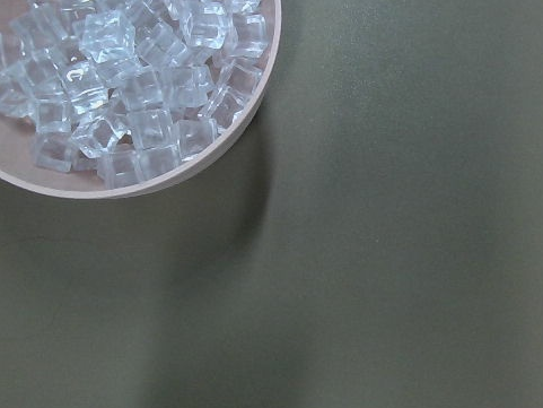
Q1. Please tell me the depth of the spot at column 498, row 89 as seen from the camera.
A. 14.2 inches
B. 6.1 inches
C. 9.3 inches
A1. A

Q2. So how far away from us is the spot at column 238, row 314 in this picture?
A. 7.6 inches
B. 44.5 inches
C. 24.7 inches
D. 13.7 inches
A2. D

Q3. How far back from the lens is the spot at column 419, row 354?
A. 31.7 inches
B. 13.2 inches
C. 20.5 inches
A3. B

